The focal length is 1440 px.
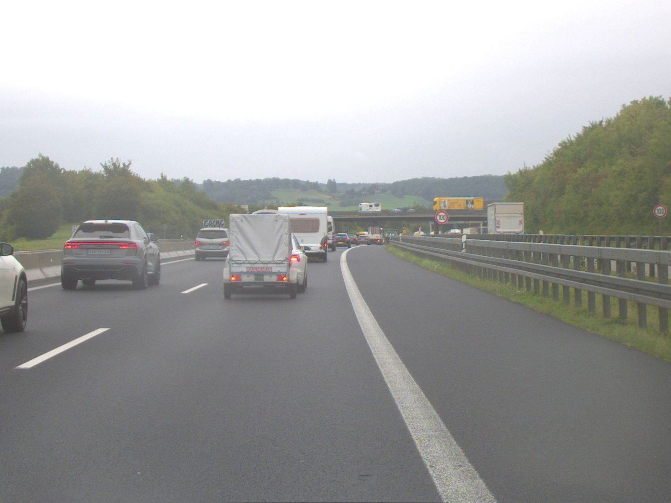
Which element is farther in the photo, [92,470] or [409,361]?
[409,361]

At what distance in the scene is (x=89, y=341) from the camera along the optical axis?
18.7m

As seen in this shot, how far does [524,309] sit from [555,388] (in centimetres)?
1272

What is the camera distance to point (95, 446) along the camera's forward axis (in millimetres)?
10020

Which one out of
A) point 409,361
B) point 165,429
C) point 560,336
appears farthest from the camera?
point 560,336

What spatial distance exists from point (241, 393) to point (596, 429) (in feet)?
11.2

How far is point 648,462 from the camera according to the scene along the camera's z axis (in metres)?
9.44

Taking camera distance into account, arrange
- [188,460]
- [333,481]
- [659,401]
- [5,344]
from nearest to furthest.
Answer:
[333,481] → [188,460] → [659,401] → [5,344]

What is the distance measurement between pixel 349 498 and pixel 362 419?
3.27 m

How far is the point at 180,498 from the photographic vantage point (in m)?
8.10

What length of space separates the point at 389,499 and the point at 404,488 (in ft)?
1.42

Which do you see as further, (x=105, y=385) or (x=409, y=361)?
(x=409, y=361)

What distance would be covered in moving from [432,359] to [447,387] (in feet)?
10.2

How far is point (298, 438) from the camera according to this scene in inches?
408

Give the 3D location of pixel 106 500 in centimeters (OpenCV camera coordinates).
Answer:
(-128, 138, 803)

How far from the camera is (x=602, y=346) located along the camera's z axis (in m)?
18.4

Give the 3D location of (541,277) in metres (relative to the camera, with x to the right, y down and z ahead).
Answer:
(4.82, 0.61, 33.65)

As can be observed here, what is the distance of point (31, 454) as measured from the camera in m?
9.68

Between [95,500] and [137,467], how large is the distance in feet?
3.70

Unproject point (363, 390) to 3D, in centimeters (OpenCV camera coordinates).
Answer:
(27, 131, 1364)

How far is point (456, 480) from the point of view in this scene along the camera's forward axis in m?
8.75

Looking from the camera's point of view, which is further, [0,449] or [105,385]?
[105,385]

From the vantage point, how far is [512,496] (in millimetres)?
8190
